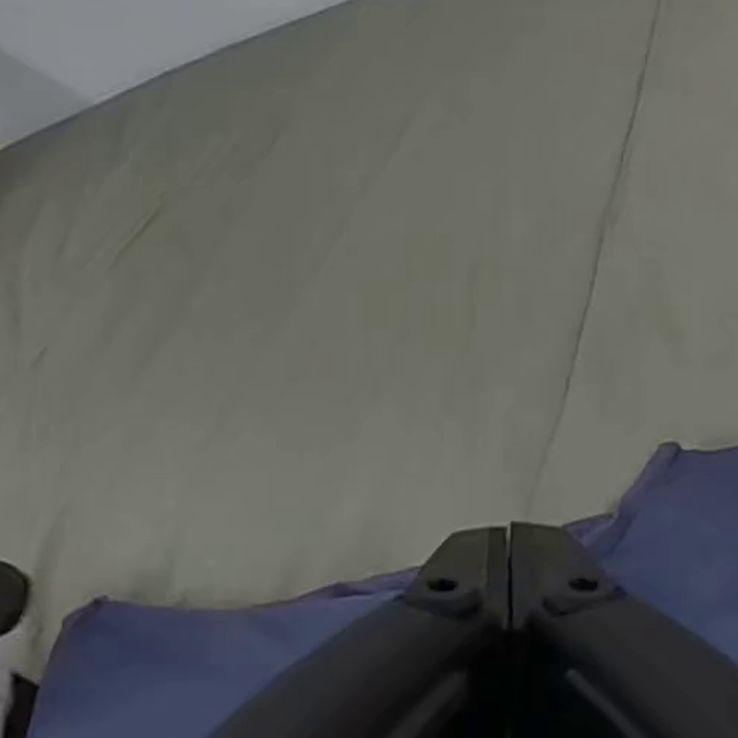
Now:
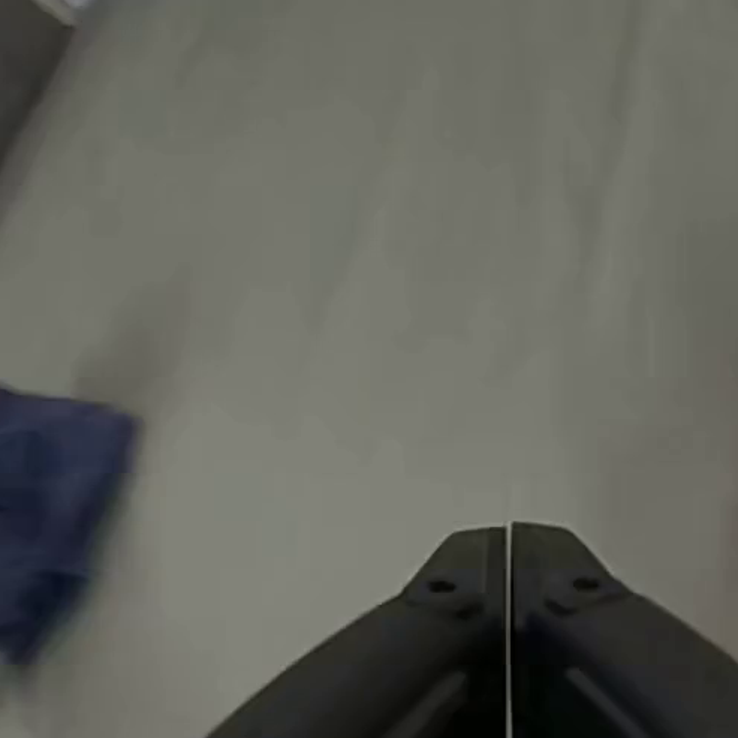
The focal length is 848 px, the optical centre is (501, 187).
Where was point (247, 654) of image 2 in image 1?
out of view
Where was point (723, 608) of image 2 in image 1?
out of view
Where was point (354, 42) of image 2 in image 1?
[308, 277]
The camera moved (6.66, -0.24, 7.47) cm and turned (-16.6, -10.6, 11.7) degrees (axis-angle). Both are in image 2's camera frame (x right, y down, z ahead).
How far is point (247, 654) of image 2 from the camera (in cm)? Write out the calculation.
In image 1: out of view, so can't triangulate
Depth by eye ~ 30.3 cm
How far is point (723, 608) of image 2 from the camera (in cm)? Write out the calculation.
In image 1: out of view, so can't triangulate
Depth by eye ~ 21.1 cm
